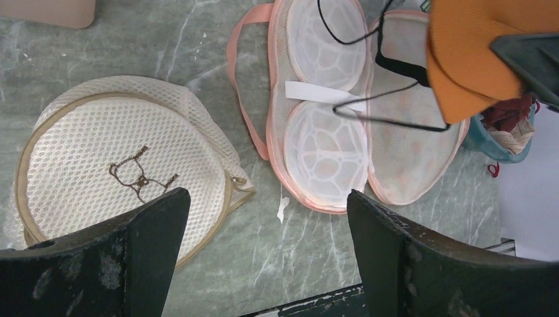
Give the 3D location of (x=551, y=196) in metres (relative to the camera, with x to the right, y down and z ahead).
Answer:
(0.598, 0.079, 0.618)

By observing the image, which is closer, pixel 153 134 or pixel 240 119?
pixel 153 134

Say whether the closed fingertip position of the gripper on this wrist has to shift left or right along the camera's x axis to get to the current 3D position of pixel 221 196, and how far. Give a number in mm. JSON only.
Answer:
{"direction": "left", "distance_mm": 50}

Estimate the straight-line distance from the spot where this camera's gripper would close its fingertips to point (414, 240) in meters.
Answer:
0.082

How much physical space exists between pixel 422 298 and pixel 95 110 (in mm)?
263

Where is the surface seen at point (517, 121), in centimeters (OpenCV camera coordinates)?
(45.4, -7.4, 53.4)

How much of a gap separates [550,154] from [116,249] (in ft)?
2.746

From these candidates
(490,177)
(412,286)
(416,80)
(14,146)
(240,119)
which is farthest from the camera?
(490,177)

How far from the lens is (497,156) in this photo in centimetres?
51.1

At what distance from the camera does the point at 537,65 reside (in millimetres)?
257

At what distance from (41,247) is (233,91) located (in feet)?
0.926

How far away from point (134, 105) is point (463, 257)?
26.5cm

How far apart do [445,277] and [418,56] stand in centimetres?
45.9

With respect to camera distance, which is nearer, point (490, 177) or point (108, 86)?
point (108, 86)

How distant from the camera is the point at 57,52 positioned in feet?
0.824

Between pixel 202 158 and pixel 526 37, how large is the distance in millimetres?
317

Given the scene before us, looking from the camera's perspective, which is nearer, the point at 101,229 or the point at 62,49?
the point at 101,229

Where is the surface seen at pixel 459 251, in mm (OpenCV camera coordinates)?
(46, 23, 71)

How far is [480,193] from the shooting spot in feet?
2.044

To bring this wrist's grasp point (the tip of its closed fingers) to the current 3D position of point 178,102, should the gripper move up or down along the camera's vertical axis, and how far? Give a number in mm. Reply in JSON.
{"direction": "up", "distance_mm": 75}

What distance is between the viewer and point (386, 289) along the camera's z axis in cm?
9.5

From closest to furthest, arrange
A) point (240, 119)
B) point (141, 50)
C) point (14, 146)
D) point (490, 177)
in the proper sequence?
point (14, 146) < point (141, 50) < point (240, 119) < point (490, 177)

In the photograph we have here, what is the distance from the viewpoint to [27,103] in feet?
0.786

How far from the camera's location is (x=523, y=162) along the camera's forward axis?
655mm

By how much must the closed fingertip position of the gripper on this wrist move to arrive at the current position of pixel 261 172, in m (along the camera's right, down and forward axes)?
(-0.015, -0.002, 0.200)

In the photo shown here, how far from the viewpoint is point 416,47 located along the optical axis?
0.444 m

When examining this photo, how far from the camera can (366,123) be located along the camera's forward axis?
42.4 cm
